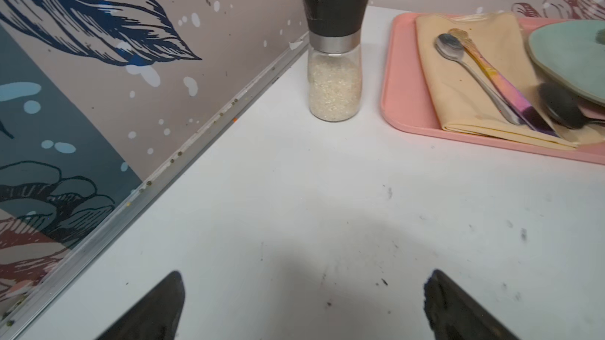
hmm, the grinder seen at <334, 47>... left of my hand or right?
Answer: Right, as far as I can tell.
Homework: in the wrist camera image, how far above or below the gripper axis is the grinder seen at <334, 47>?
Answer: I'd say 0.057 m up.
